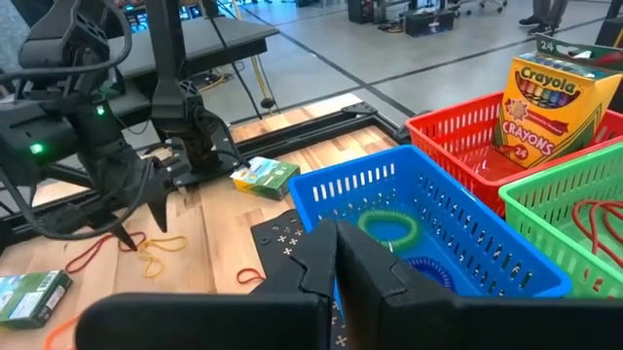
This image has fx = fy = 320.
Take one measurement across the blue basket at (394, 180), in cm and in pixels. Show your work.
Actual size ≈ 16.6 cm
Opposite edges: (317, 170), (564, 274)
Size in pixels = √((564 − 317)² + (274 − 170)²) = 268 px
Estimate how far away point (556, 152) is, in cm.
26.8
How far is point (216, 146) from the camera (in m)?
0.66
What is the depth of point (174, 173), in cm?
45.4
